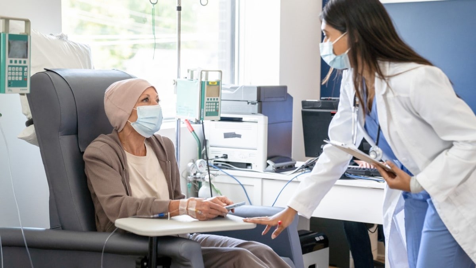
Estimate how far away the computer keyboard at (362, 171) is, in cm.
268.4
